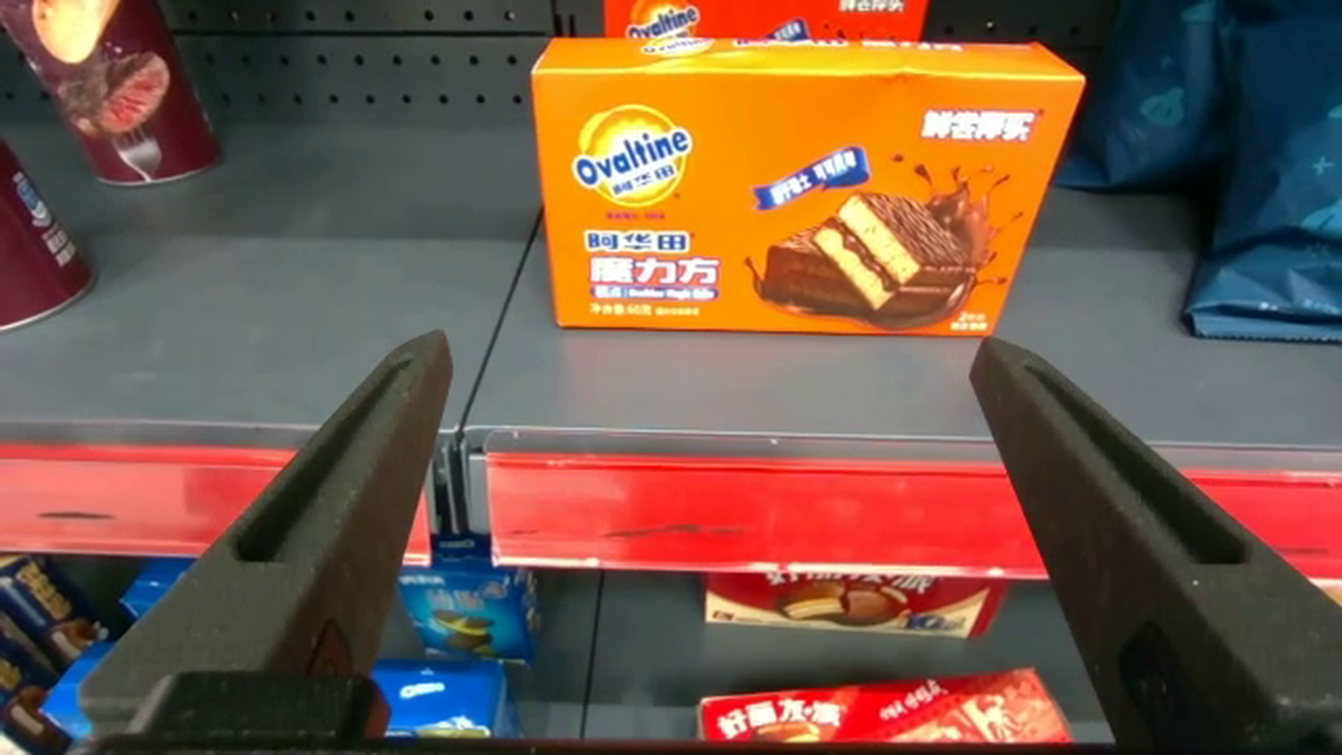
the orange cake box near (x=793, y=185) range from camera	239 mm
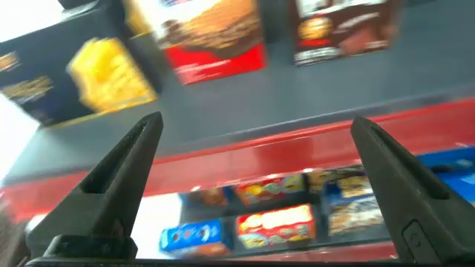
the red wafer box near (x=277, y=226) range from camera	498 mm
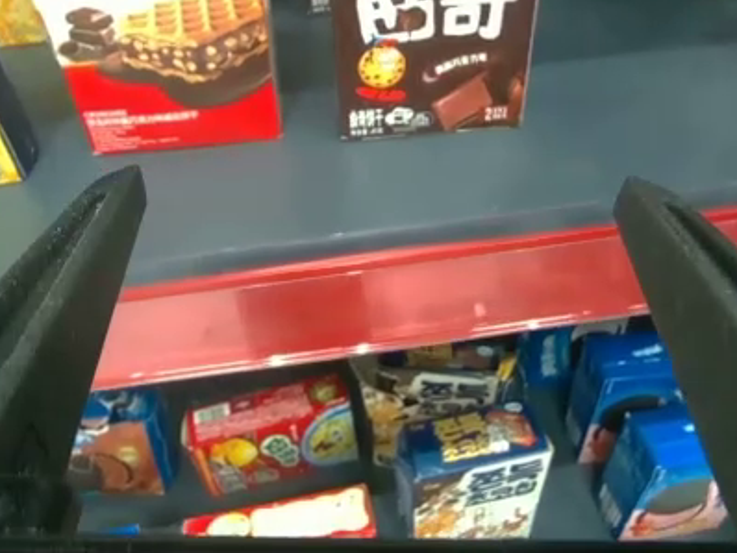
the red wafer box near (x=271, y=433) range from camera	569 mm
